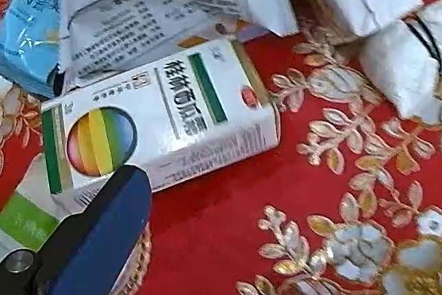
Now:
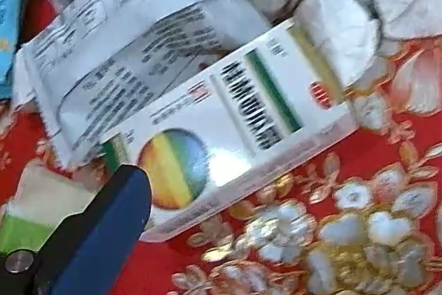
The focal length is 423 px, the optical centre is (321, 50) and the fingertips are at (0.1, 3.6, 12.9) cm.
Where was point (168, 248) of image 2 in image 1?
[236, 257]
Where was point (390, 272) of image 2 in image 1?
out of view
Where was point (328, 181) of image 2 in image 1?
[411, 208]
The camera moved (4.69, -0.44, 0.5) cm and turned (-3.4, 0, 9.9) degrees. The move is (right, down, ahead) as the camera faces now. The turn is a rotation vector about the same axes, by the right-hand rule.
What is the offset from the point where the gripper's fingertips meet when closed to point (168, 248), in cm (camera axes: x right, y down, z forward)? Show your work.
Match in image 1: (236, 257)
Lens distortion: too large to triangulate
Depth by eye ≈ 16.8 cm
Right of the camera ≈ -7.0 cm
Down from the camera ≈ 9.0 cm
Offset = (right, down, depth) - fingertips = (-7.0, 9.0, 16.8) - (0.1, 3.6, 12.9) = (-7.1, 5.4, 3.9) cm
Between the fingers? no
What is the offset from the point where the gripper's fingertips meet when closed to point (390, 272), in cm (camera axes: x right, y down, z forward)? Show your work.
Match in image 1: out of view, so can't triangulate
Depth by eye ≈ 15.1 cm
Right of the camera ≈ 2.8 cm
Down from the camera ≈ 8.8 cm
Offset = (right, down, depth) - fingertips = (2.8, 8.8, 15.1) - (0.1, 3.6, 12.9) = (2.7, 5.2, 2.2) cm
Between the fingers? no
